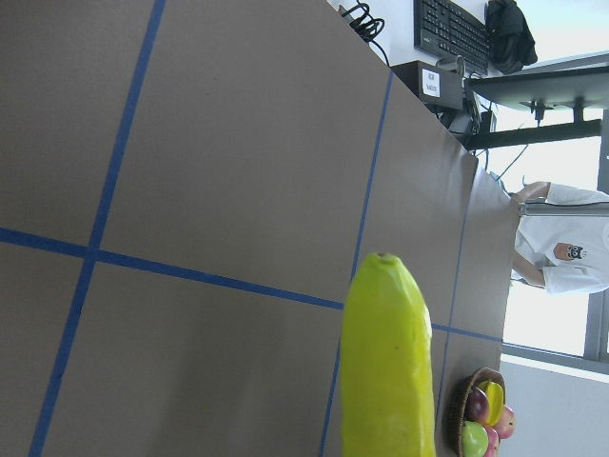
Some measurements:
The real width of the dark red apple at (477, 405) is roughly 2.0 inches.
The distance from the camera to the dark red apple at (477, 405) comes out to 37.8 inches.
